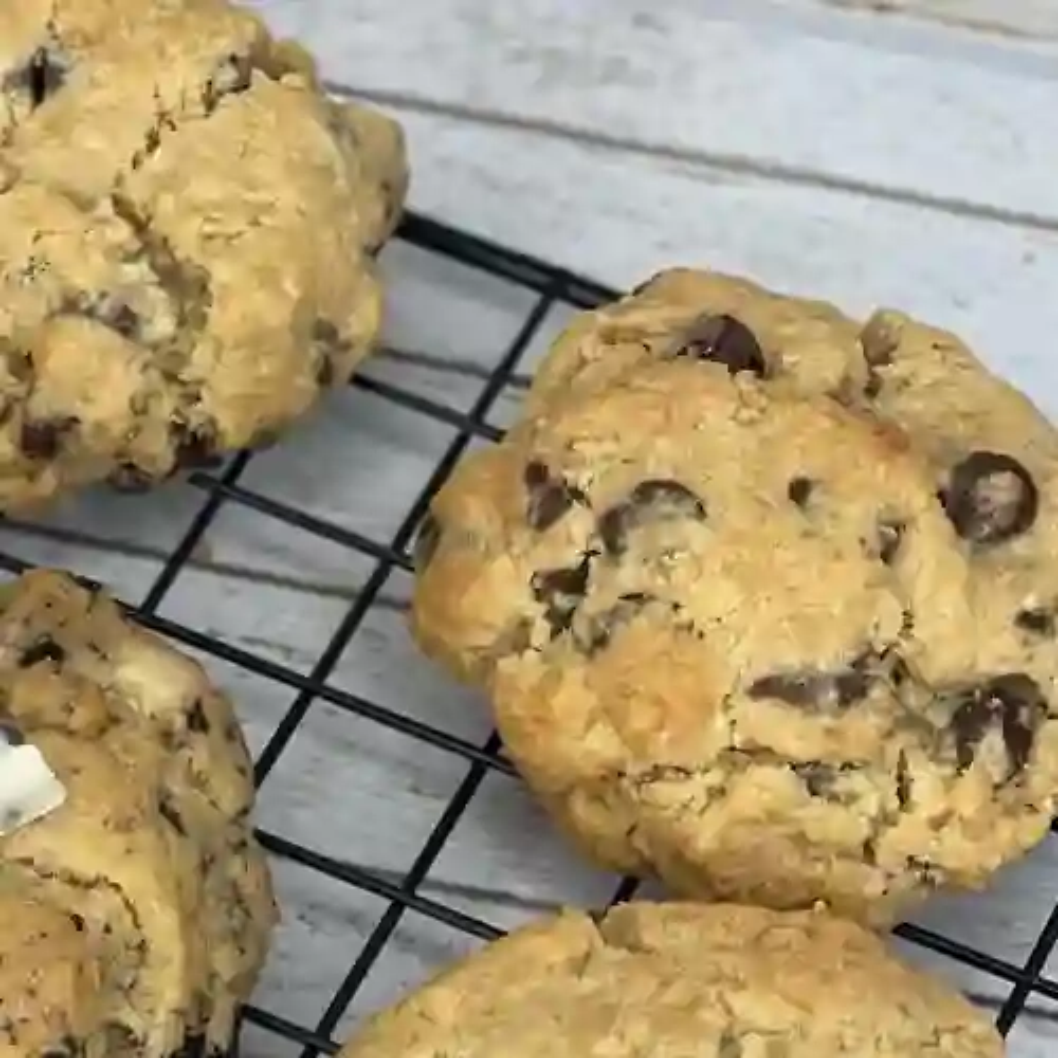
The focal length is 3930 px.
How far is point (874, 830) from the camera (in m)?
0.418
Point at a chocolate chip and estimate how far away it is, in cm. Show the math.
Pixel: (815, 686)
Endpoints: (748, 690), (870, 682)
Span in the image = √((870 - 748)² + (690 - 682)²) = 122 px
Real span ≈ 1.3 cm
Distance from the camera = focal length × real span / span in the image = 3930 × 1.3 / 122 = 41.9 cm
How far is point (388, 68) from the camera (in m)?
0.515
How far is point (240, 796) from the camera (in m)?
0.424
